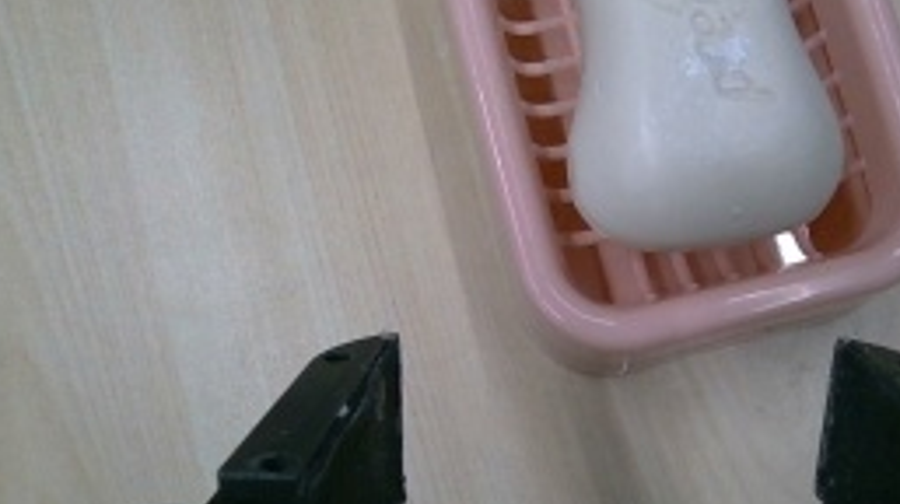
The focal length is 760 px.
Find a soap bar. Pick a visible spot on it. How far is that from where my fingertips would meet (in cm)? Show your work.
Where the fingertips would meet: at (598, 376), depth: about 11.2 cm
Soap bar: at (705, 145), depth: about 13.2 cm
Ahead = object depth - fingertip depth = 13.2 - 11.2 = 2.0 cm
Right of the fingertips: about 2.0 cm
Down from the fingertips: about -3.9 cm
Straight-line distance = sqrt(ahead^2 + right^2 + down^2) = sqrt(2.0^2 + 2.0^2 + (-3.9)^2) = 4.8 cm
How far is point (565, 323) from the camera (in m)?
0.143
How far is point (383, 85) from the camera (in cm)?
18.3
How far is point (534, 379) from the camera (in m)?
0.174
